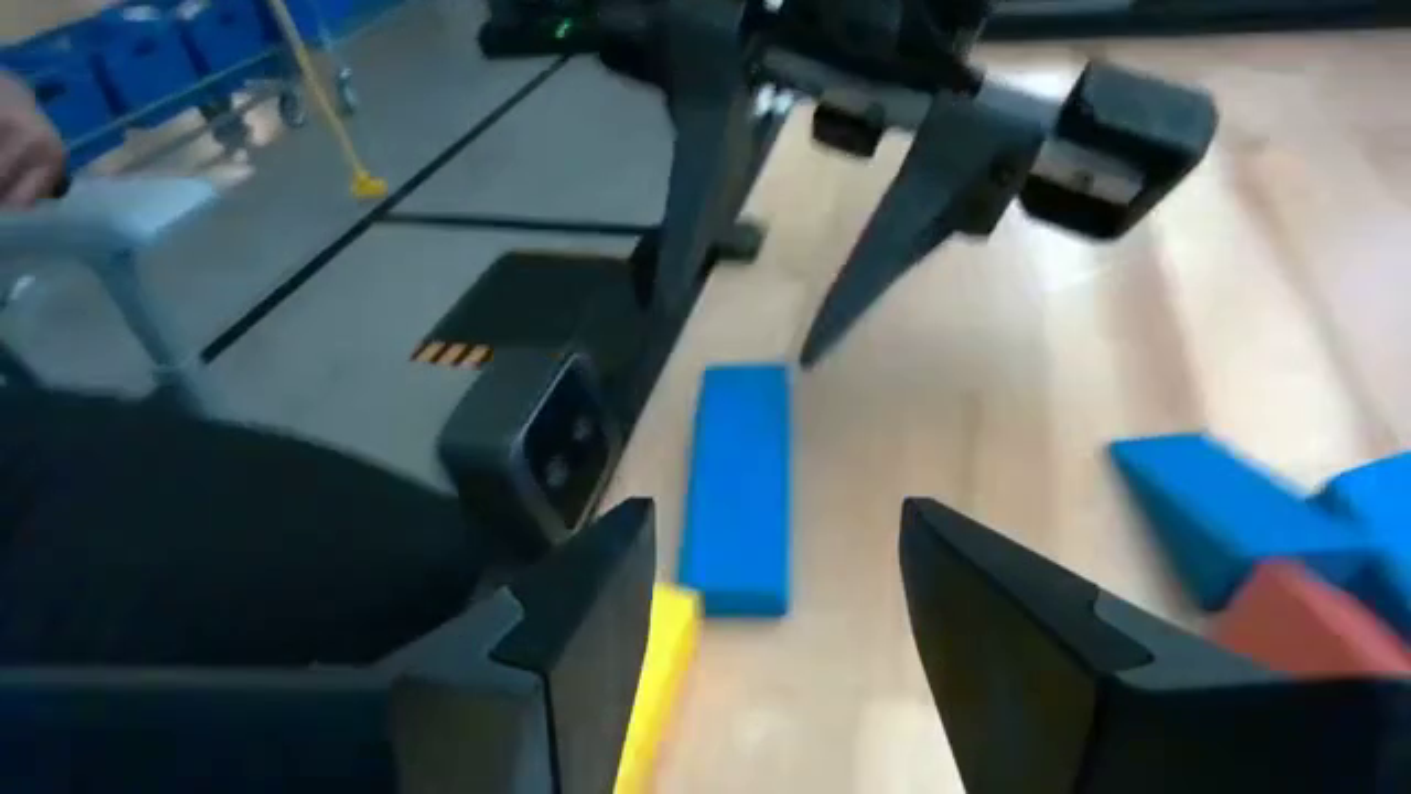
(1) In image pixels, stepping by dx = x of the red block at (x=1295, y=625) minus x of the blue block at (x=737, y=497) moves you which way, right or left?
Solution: Right.
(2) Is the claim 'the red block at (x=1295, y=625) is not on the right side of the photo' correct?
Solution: No.
